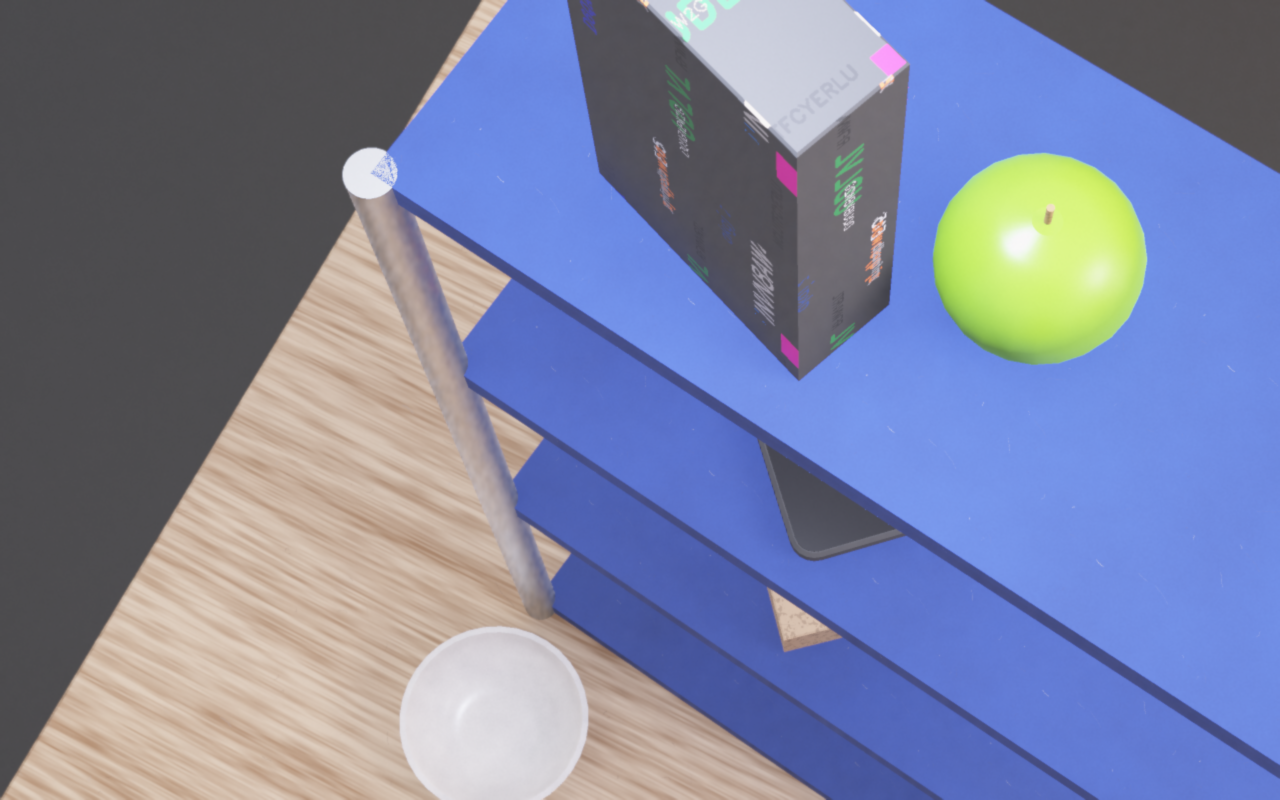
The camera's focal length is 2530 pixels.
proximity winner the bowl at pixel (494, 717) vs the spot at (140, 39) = The bowl at pixel (494, 717)
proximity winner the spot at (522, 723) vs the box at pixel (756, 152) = The box at pixel (756, 152)
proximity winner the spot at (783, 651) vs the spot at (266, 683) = The spot at (783, 651)
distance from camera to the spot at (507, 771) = 1.35 metres
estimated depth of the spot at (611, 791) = 1.35 metres
